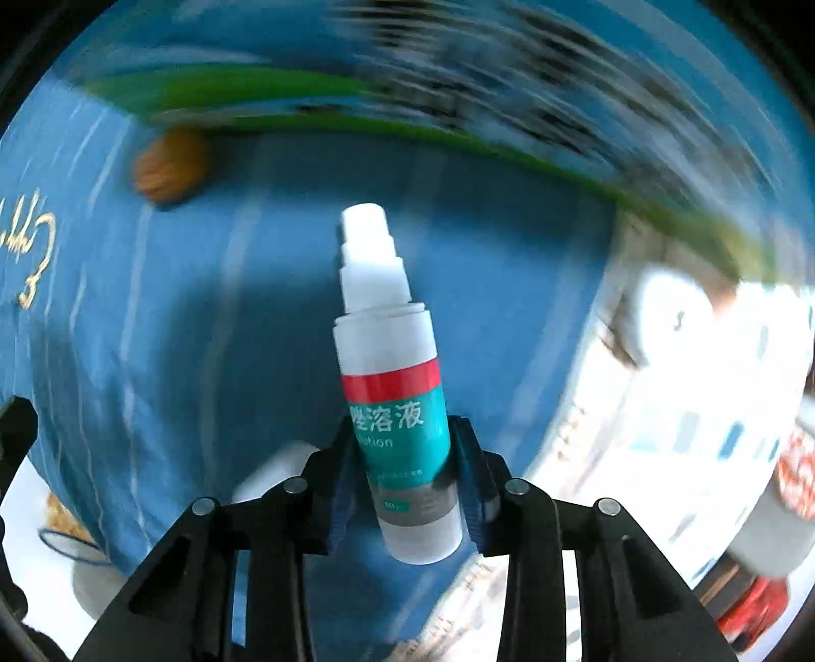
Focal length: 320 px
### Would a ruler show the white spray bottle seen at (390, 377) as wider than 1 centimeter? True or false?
true

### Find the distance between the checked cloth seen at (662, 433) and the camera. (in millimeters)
111 millimeters

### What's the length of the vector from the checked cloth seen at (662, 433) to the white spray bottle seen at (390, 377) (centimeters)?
13.6 centimeters

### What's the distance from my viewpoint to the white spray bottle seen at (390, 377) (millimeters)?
87 millimeters

